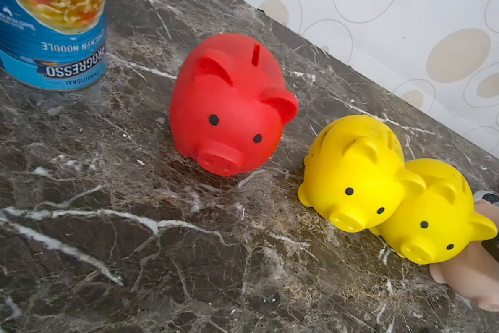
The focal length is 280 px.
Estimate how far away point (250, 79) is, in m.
0.21
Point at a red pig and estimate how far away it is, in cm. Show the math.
Location: (229, 106)
Opposite edges: (196, 161), (265, 48)
Size in pixels = √((265 − 196)² + (161 − 48)²) = 132 px
True size ≈ 10.7 cm
Depth = focal length × true size / size in pixels = 280 × 10.7 / 132 = 22.7 cm
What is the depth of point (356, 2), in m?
0.47
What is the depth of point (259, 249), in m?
0.27
